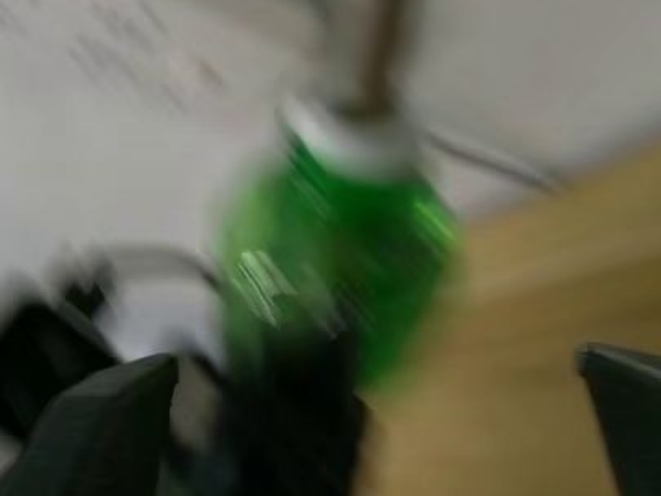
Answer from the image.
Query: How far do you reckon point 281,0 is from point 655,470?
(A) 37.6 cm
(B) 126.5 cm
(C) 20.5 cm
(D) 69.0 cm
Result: (C) 20.5 cm
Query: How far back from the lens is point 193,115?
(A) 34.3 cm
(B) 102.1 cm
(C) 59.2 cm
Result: (A) 34.3 cm
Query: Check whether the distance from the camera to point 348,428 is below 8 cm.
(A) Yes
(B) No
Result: (B) No
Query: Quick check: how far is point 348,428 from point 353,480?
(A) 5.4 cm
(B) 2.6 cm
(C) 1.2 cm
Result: (C) 1.2 cm
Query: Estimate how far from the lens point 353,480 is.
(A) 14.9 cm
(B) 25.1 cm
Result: (A) 14.9 cm
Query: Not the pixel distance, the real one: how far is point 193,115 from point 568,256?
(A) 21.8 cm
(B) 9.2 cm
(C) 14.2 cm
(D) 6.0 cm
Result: (A) 21.8 cm
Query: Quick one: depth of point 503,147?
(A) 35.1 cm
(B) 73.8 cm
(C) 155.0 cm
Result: (A) 35.1 cm
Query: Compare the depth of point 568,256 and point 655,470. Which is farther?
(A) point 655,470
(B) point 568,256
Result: (B) point 568,256
